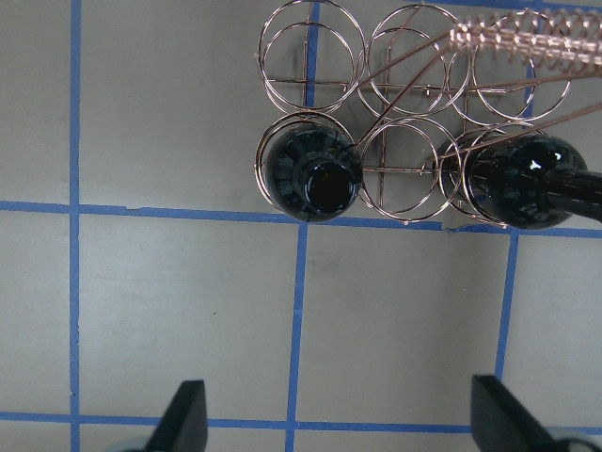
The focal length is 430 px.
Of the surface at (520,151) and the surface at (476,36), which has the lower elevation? It's the surface at (520,151).
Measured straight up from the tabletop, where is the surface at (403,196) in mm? It's 0 mm up.
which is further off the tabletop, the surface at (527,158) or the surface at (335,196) The surface at (335,196) is higher.
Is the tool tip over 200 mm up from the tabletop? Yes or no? yes
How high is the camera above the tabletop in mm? It's 470 mm up.
